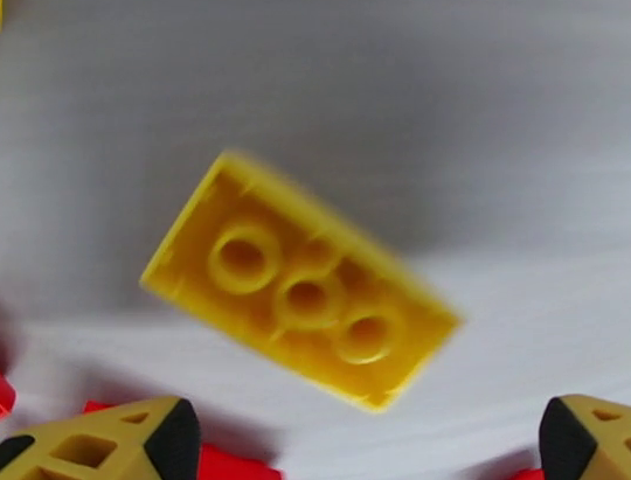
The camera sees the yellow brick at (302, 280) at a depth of 3.8 inches.
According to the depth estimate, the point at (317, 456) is 5.6 inches from the camera.
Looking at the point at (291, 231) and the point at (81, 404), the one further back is the point at (81, 404).
